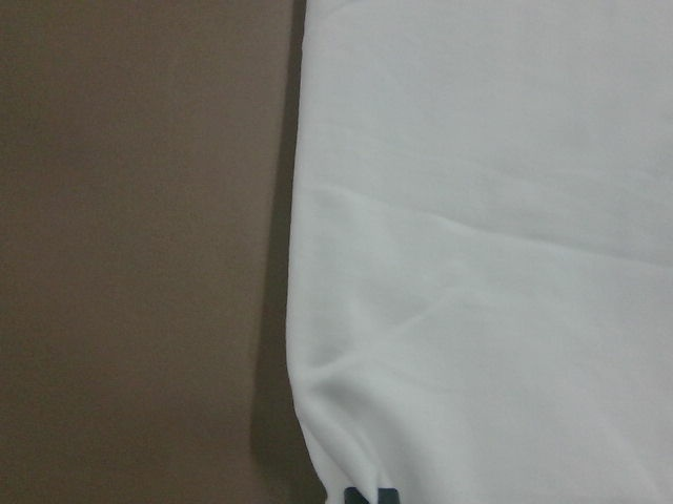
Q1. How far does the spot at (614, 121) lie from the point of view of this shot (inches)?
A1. 9.2 inches

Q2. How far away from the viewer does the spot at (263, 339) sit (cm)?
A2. 17.5 centimetres

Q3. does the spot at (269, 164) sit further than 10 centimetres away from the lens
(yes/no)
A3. yes

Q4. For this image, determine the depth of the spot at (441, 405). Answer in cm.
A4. 18.3 centimetres

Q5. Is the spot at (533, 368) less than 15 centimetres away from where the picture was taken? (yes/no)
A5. no

